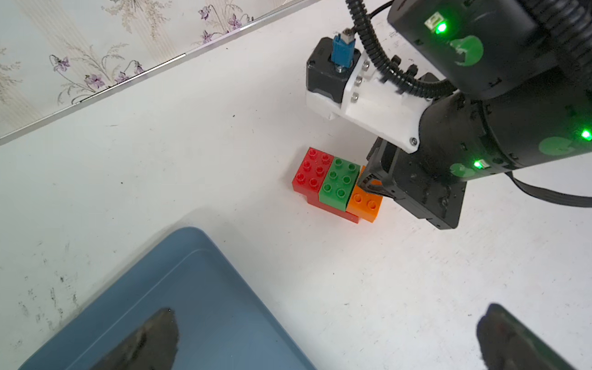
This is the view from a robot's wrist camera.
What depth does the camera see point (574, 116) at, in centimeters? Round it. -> about 12 cm
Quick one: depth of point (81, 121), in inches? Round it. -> about 19 in
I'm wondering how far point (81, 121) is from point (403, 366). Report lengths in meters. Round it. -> about 0.50 m
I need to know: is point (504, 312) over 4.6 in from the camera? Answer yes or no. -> no
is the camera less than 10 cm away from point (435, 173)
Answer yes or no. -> no
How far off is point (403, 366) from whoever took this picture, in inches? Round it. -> about 11 in
